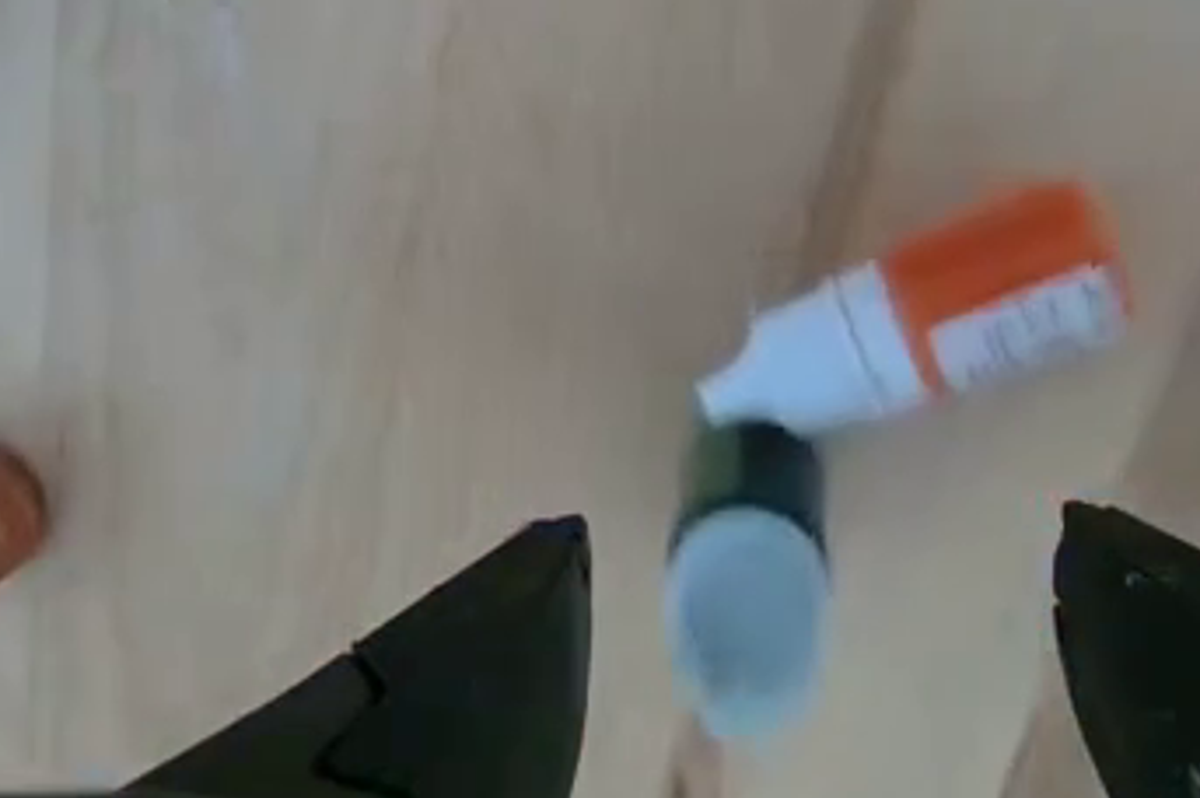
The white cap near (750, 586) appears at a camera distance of 12.9 centimeters.
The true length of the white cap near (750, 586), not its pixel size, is 2.5 centimeters.
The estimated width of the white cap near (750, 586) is 1.7 centimeters.
